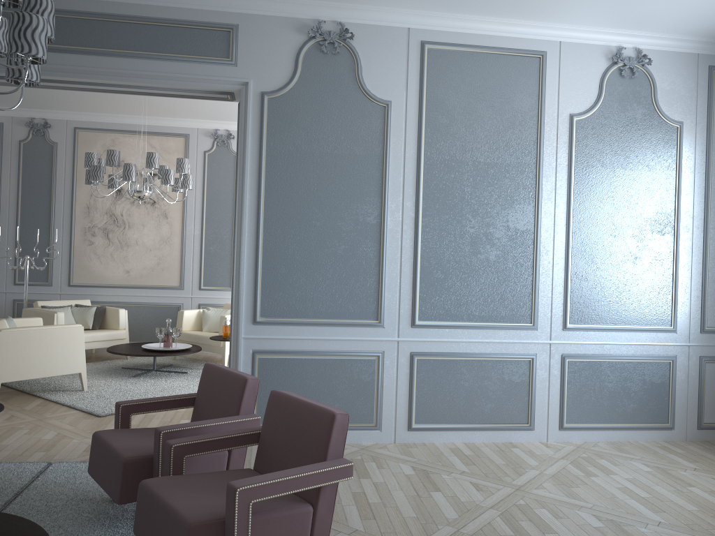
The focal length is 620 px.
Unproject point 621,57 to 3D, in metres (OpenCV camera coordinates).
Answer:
(1.76, -1.33, 4.14)

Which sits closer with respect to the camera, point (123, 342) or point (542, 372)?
point (542, 372)

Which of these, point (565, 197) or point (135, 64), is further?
point (565, 197)

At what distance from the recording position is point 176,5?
3.76 m

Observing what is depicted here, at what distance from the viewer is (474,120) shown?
4.03 meters

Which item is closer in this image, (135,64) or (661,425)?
(135,64)

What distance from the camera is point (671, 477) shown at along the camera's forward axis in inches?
137

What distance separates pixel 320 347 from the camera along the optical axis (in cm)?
389

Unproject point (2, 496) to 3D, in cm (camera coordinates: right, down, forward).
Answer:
(-164, 111, 286)

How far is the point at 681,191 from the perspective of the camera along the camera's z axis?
4234 mm

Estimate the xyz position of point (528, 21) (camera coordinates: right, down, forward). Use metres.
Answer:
(1.11, -1.52, 4.01)

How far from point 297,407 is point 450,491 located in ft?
4.10

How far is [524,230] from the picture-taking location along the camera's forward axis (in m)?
4.07

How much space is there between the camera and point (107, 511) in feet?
8.97

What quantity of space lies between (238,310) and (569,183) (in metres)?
2.31

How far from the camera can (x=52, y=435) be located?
3872 millimetres

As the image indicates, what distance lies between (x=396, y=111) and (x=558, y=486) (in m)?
2.39

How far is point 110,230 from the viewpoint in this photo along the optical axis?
7193 millimetres

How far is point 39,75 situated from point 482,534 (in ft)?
8.49

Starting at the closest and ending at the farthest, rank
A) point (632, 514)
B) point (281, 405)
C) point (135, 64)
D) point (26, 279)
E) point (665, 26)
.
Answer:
point (281, 405) < point (632, 514) < point (135, 64) < point (665, 26) < point (26, 279)

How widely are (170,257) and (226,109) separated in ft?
6.17

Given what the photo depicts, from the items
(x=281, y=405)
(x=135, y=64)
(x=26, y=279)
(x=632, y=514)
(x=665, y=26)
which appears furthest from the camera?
(x=26, y=279)

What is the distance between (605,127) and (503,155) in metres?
0.75
